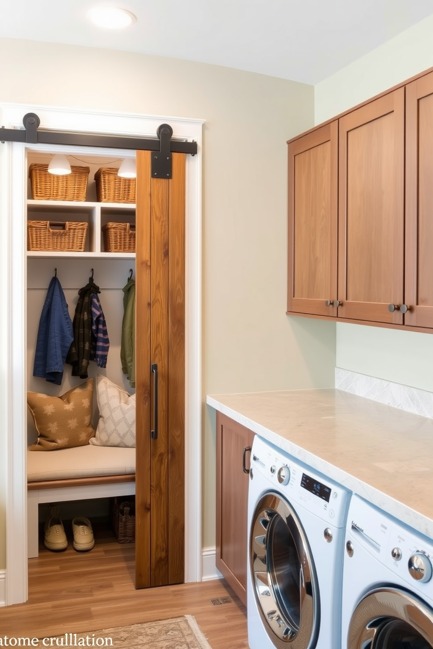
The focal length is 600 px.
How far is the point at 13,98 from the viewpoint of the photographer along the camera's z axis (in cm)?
269

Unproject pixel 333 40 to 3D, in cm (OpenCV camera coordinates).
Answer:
(51, -124, 261)

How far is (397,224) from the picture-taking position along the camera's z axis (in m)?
2.20

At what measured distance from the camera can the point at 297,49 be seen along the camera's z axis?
2.73 m

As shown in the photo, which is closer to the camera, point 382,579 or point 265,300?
point 382,579

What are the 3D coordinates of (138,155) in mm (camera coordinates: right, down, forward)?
(-369, -800, 2832)

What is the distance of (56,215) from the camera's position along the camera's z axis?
397cm

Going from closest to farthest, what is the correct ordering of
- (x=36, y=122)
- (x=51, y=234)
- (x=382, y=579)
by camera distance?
(x=382, y=579), (x=36, y=122), (x=51, y=234)

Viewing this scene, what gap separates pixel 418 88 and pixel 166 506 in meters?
2.14

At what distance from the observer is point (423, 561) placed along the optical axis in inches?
52.9

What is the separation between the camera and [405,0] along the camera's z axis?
2.23m

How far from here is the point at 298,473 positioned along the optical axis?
2012 millimetres

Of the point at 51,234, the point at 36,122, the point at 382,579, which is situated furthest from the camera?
the point at 51,234

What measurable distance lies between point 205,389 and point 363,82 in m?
1.65

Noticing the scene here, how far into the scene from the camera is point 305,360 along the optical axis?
3.18 m

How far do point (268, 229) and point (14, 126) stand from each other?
4.28 ft

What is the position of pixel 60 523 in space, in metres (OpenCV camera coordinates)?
(-0.91, 1.16, 3.50)

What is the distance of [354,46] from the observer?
2.67 meters

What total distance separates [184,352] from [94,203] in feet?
4.28

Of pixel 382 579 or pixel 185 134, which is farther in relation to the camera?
pixel 185 134

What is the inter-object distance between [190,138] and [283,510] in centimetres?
181

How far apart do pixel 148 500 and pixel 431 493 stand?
1.68 m
